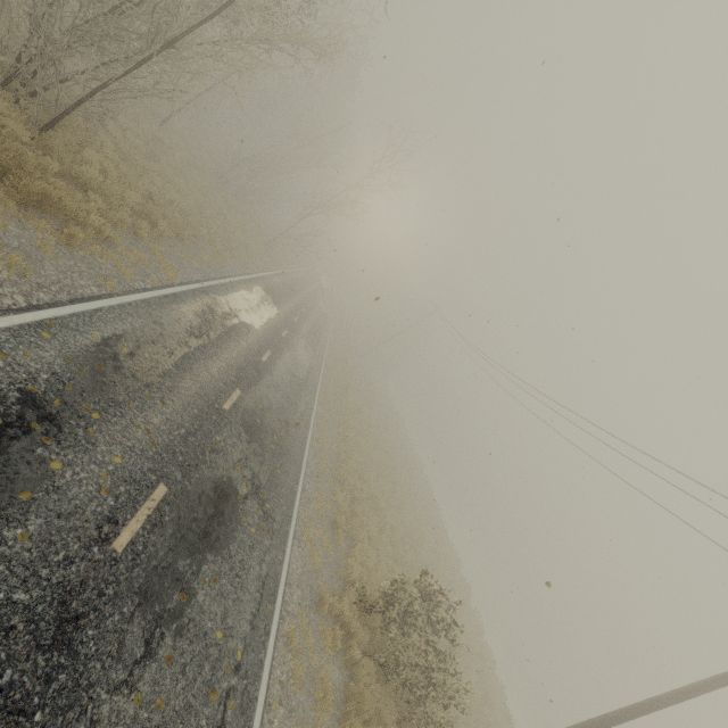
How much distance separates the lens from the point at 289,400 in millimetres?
15070

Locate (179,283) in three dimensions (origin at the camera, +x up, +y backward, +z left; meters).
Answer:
(2.70, -12.25, 6.22)

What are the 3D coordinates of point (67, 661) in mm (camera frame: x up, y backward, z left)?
(-3288, -4023, 3275)

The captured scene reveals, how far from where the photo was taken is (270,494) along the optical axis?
32.1 feet

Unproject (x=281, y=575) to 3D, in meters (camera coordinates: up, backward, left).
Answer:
(-4.90, -8.45, 1.91)

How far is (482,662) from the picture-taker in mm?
19844

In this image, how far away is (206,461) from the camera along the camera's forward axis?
8062 millimetres

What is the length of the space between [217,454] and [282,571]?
124 inches

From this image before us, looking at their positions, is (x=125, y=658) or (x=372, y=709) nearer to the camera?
(x=125, y=658)

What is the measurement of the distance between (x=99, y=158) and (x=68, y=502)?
11.6m

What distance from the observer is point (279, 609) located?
7.75 meters

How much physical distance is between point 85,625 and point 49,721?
2.86 feet

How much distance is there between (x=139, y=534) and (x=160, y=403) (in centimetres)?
293

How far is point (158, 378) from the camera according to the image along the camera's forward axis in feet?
26.9

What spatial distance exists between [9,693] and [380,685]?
920 cm

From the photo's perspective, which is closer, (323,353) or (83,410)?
(83,410)

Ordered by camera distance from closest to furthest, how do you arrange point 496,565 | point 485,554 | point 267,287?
point 267,287
point 485,554
point 496,565

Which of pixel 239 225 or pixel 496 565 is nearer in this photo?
pixel 239 225

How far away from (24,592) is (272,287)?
21.7m

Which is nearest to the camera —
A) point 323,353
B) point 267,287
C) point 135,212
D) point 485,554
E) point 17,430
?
point 17,430
